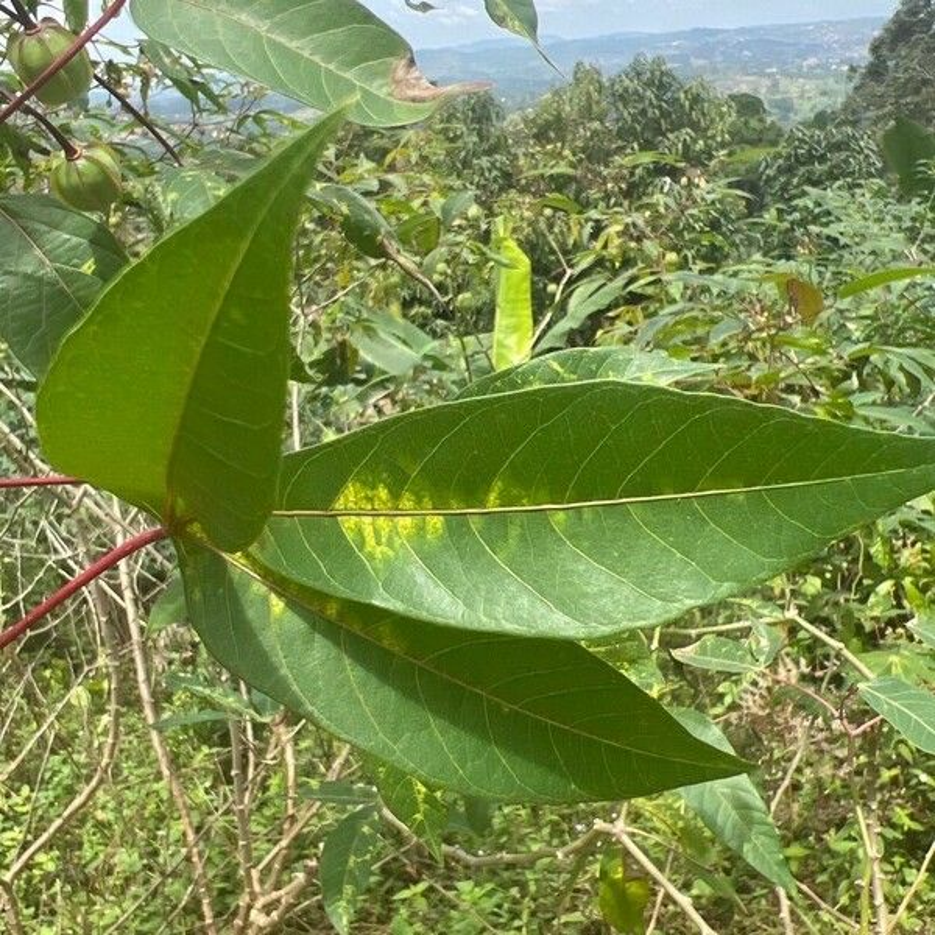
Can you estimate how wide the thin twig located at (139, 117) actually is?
0.3 centimetres
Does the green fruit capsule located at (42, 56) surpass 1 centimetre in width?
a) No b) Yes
b
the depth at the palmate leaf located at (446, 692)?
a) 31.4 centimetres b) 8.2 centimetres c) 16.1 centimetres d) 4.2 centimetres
a
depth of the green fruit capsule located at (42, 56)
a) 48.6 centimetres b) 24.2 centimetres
a
